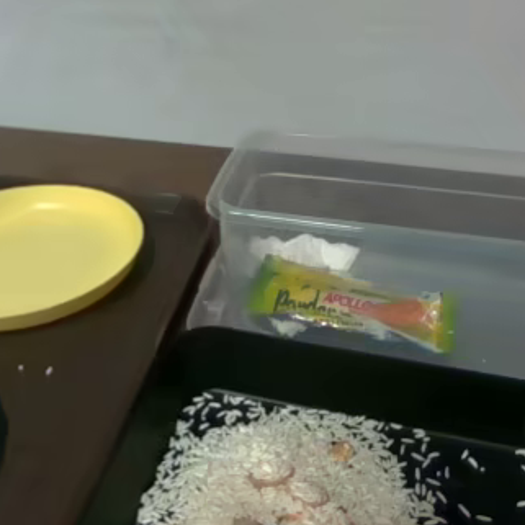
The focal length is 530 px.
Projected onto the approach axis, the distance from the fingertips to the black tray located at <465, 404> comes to 14.2 centimeters.
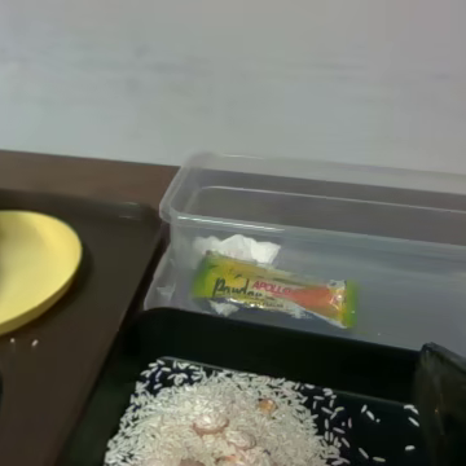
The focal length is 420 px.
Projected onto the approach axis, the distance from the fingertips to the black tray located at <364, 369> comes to 14.2 centimeters.
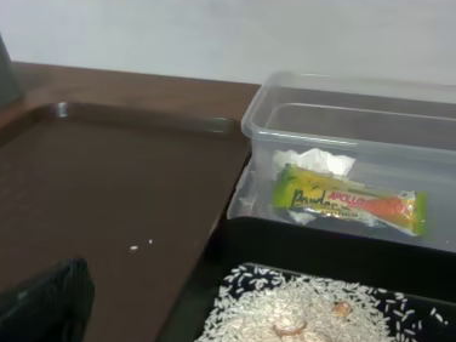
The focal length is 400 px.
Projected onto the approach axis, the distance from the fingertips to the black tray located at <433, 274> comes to 14.2 centimeters.
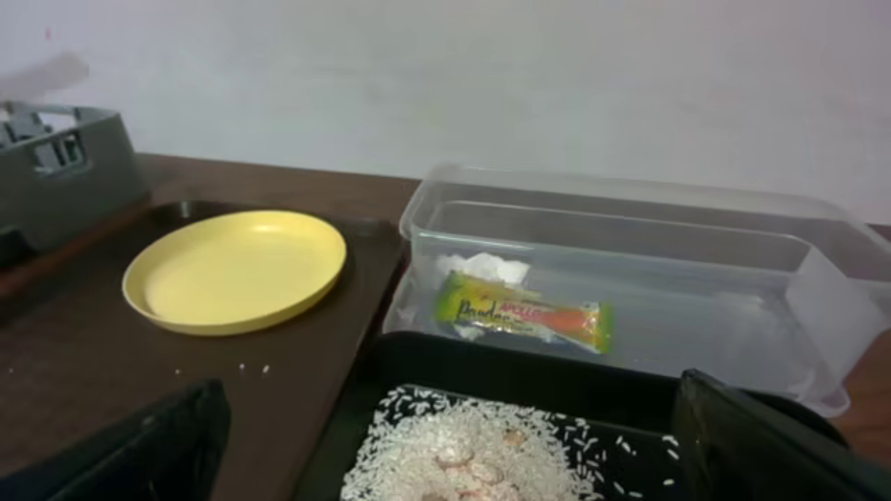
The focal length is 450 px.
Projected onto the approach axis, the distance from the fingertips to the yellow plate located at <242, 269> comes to 30.2 centimeters.
